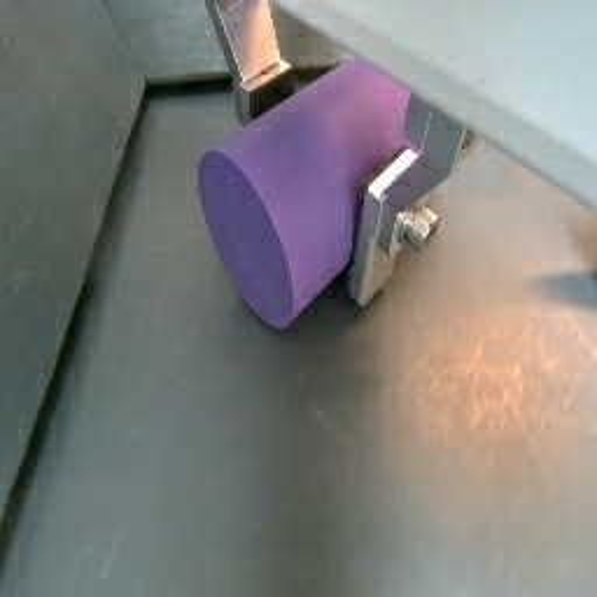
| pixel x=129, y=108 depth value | 20 centimetres |
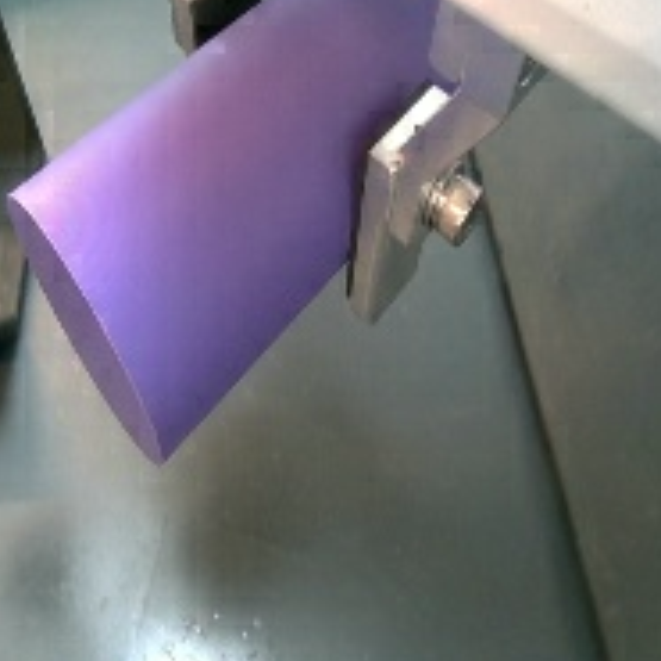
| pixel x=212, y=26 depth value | 15 centimetres |
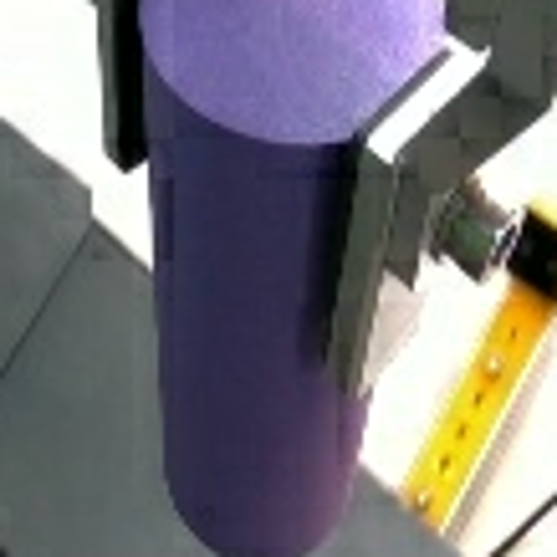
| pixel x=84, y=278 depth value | 59 centimetres |
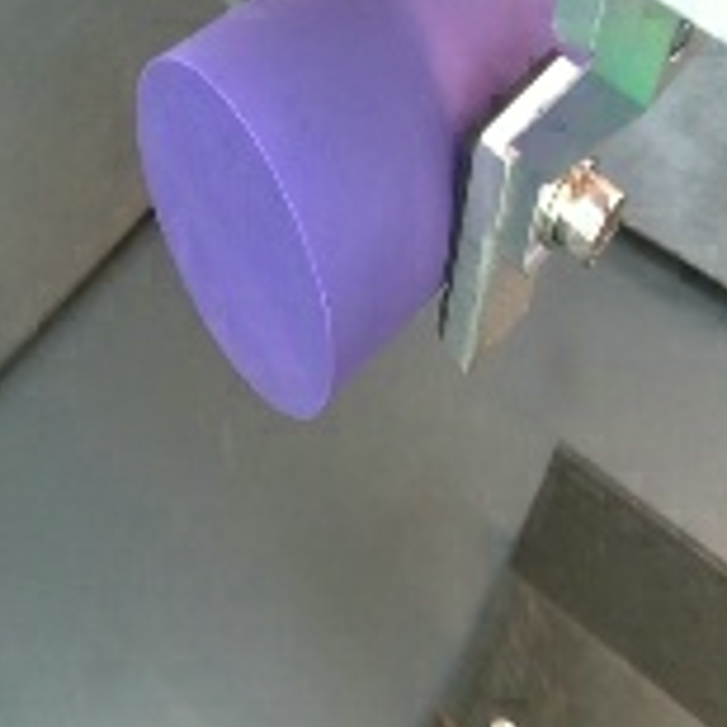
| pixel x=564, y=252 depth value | 36 centimetres |
